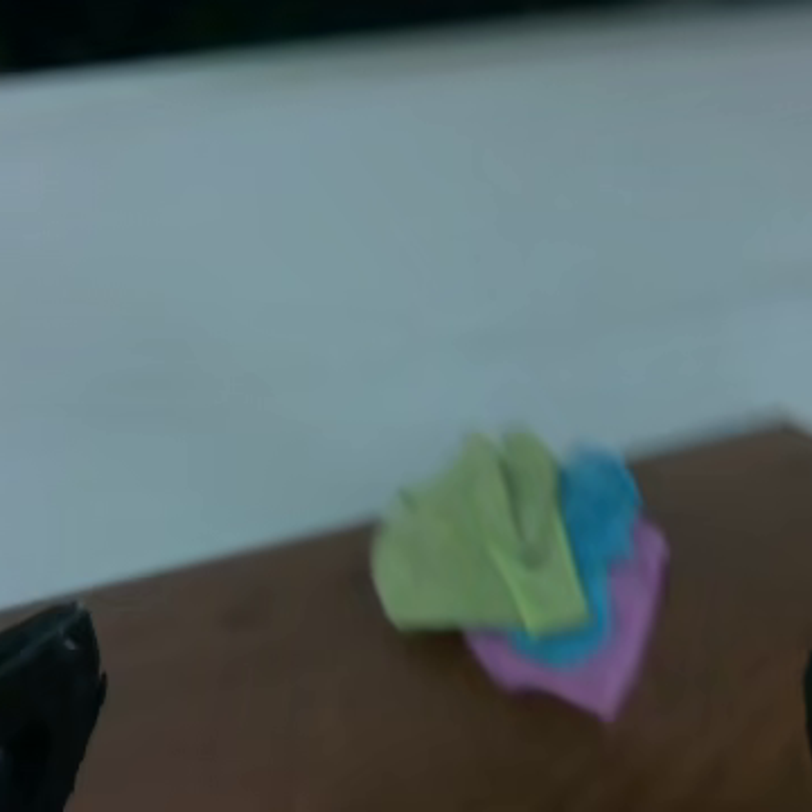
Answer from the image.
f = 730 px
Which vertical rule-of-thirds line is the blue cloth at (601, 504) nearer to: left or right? right
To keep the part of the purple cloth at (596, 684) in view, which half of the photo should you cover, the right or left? left
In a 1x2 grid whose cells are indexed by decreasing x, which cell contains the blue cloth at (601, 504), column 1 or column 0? column 0
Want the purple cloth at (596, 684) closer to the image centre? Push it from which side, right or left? right
